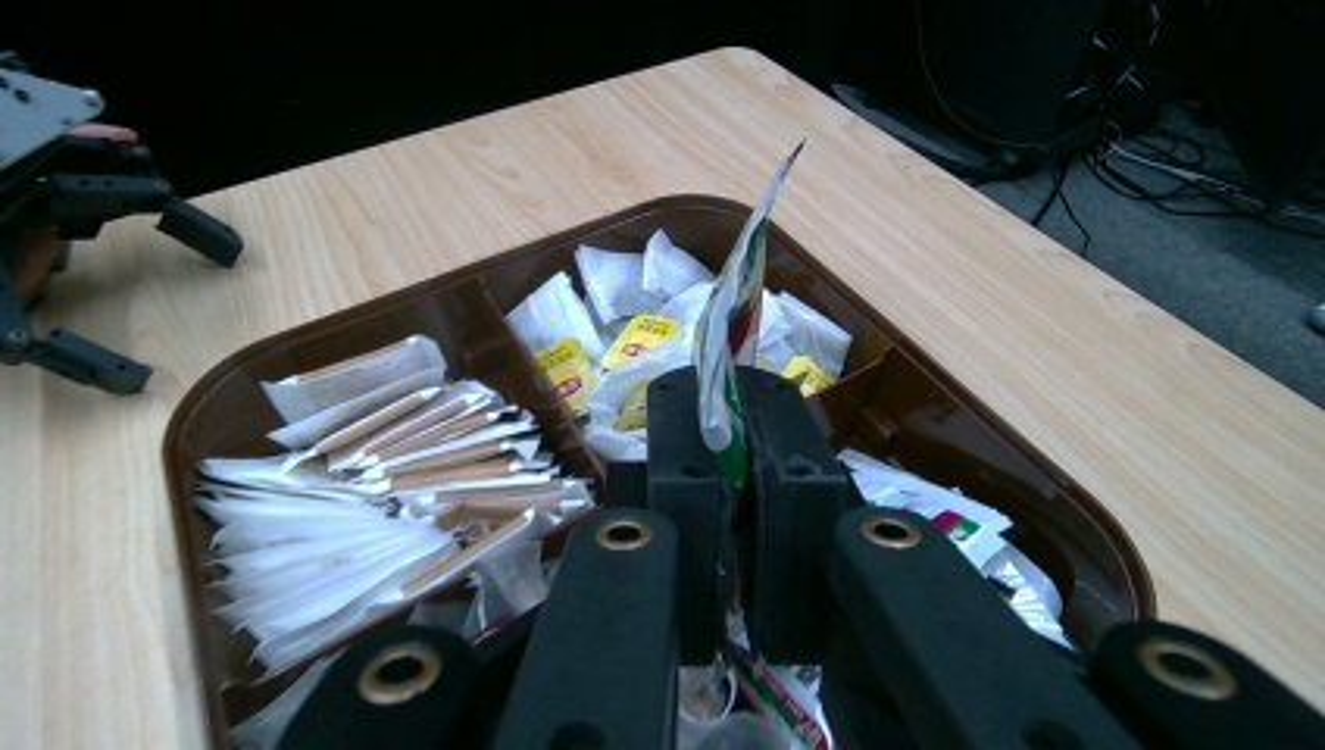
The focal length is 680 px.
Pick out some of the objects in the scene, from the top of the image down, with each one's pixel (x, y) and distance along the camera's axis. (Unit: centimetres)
1. white and yellow packet: [554, 310], 29.8 cm
2. white and yellow packet: [814, 335], 29.2 cm
3. white paper-wrapped wooden stick: [304, 395], 26.7 cm
4. brown plastic tray: [892, 401], 27.9 cm
5. white and yellow packet: [617, 407], 26.4 cm

